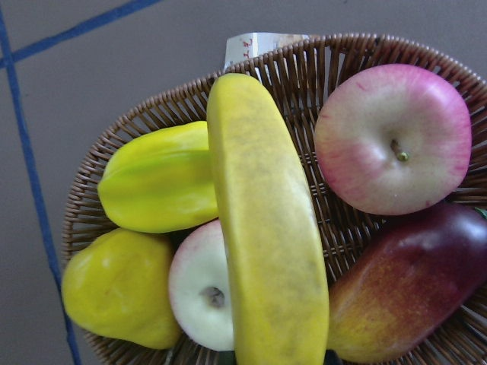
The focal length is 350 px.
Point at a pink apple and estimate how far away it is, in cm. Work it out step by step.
Position in the image: (393, 133)
Opposite edges: (393, 65), (393, 214)
Apparent span = 214 - 65 = 149 px
True span ≈ 7.7 cm
Distance from the camera = focal length · true span / apparent span = 350 · 7.7 / 149 = 18.1 cm
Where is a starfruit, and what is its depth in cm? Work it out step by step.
Position in the image: (156, 189)
Opposite edges: (147, 134), (166, 231)
Apparent span = √((166 - 147)² + (231 - 134)²) = 99 px
True span ≈ 6.5 cm
Distance from the camera = focal length · true span / apparent span = 350 · 6.5 / 99 = 23.0 cm
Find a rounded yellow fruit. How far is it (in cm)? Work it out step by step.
Position in the image: (116, 294)
Opposite edges: (116, 337), (134, 231)
Apparent span = √((134 - 116)² + (337 - 231)²) = 108 px
True span ≈ 6.6 cm
Distance from the camera = focal length · true span / apparent span = 350 · 6.6 / 108 = 21.4 cm
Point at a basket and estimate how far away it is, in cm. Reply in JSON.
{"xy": [300, 72], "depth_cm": 23.3}
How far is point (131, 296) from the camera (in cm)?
20.7
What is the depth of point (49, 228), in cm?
31.1
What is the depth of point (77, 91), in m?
0.307
